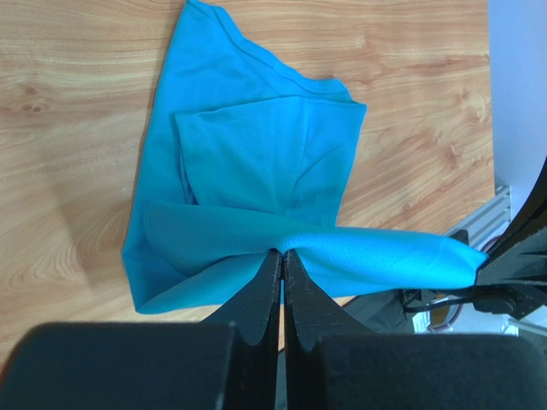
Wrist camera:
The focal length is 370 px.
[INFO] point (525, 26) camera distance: 613 millimetres
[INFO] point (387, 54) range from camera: 453 millimetres
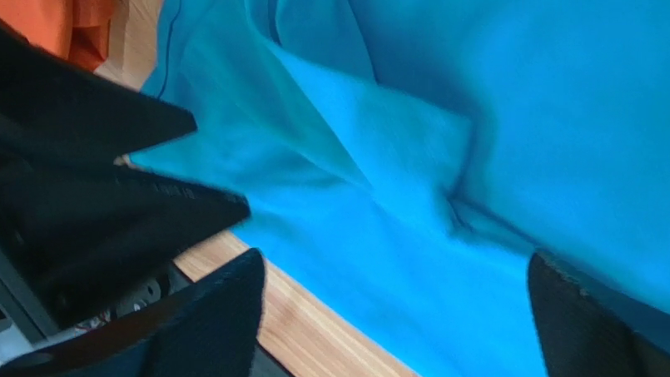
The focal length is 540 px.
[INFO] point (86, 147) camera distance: 277 millimetres
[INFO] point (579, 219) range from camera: 194 millimetres
